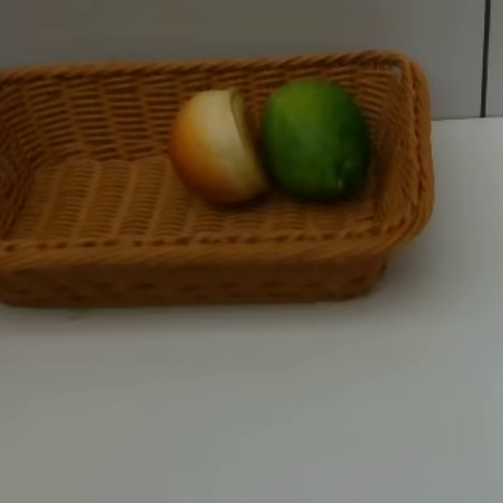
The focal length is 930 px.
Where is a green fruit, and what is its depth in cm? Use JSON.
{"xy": [315, 132], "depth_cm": 52.2}
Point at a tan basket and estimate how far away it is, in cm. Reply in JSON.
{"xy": [50, 197], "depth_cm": 58.5}
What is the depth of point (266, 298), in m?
0.51
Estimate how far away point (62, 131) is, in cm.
59.6
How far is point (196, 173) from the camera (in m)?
0.53
